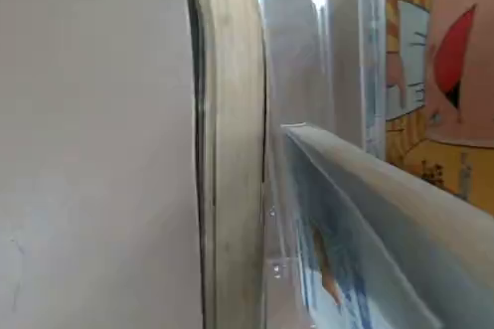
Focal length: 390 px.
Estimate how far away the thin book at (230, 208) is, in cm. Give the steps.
Physical size ≈ 1.4 cm
Opposite edges: (199, 210), (262, 208)
Size in the image = √((262 - 199)² + (210 - 208)²) = 63 px
Distance from the camera = focal length · physical size / size in the image = 390 · 1.4 / 63 = 8.7 cm
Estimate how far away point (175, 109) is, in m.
0.374
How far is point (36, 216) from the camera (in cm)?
42.2
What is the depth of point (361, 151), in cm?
20.5
